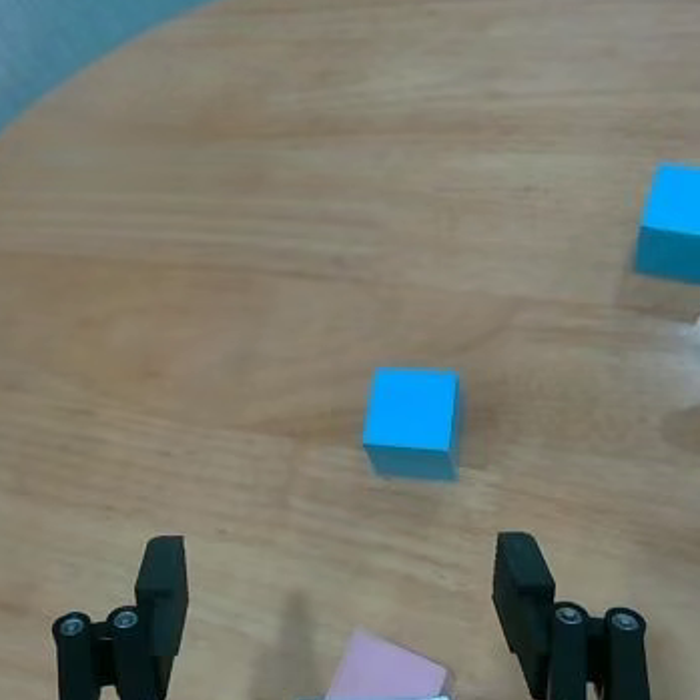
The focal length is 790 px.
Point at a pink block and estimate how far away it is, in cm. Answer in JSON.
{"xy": [384, 672], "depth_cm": 23.5}
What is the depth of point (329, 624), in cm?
27.7
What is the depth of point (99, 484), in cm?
33.1
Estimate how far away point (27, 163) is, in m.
0.449
